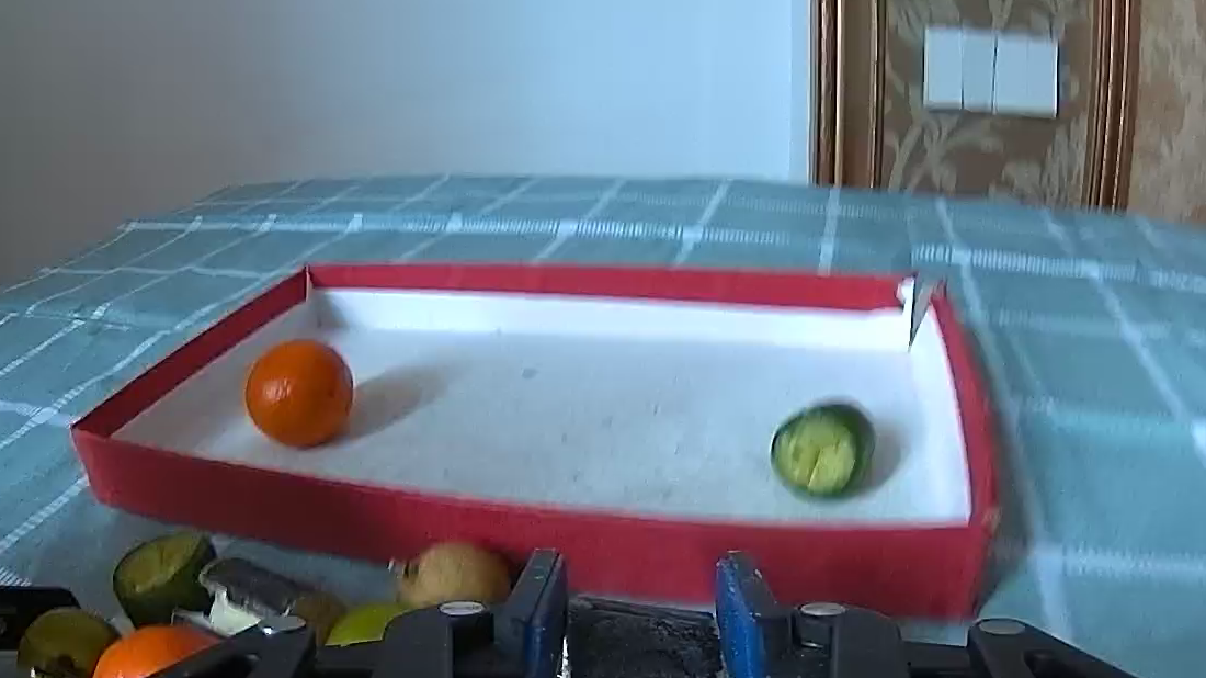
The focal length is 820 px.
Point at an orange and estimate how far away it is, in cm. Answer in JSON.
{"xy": [297, 388], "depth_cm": 28.9}
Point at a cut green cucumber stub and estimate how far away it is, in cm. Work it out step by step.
Location: (821, 453)
Edge pixels: (771, 450), (872, 450)
Size in the image = 872 - 771 = 101 px
Real size ~ 3.3 cm
Distance from the camera = focal length * real size / size in the image = 820 * 3.3 / 101 = 26.8 cm
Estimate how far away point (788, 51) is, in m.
0.905
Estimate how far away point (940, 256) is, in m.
0.503
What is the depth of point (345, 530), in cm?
23.4
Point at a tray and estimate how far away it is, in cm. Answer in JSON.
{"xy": [595, 413], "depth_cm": 32.4}
